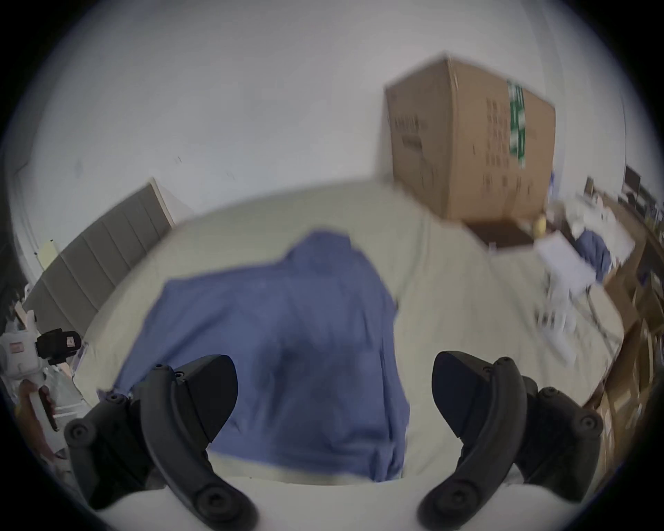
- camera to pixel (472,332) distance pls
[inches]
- Around 10.8 inches.
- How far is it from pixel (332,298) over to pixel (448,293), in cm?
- Around 23.6 centimetres.
